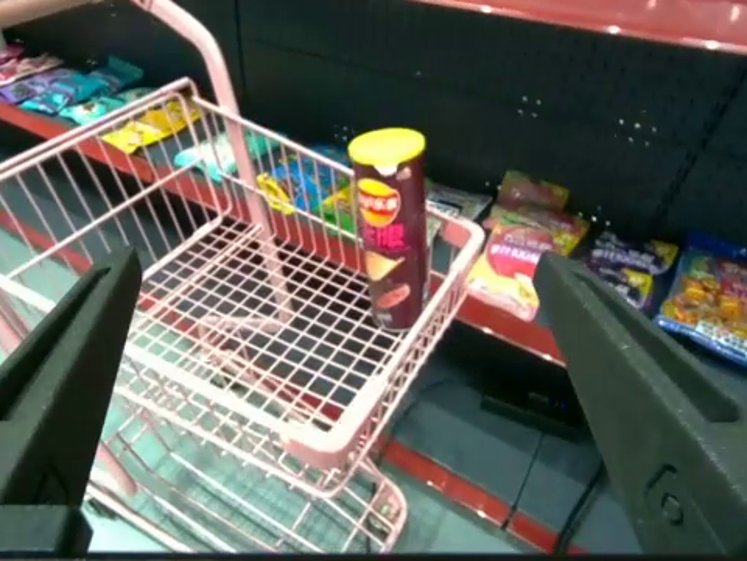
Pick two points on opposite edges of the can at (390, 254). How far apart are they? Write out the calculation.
Real size ≈ 21.0 cm
Opposite edges: (385, 128), (394, 329)
Size in the image = √((394 − 385)² + (329 − 128)²) = 201 px
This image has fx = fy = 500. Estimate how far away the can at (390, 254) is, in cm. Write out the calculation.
Distance from the camera = focal length × real size ÷ size in the image = 500 × 21.0 ÷ 201 = 52.2 cm
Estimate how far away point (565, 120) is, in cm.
79.7
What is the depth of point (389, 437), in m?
1.018
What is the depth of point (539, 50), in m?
0.758
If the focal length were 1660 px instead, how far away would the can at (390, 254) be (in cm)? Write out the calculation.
Distance from the camera = focal length × real size ÷ size in the image = 1660 × 21.0 ÷ 201 = 173.4 cm
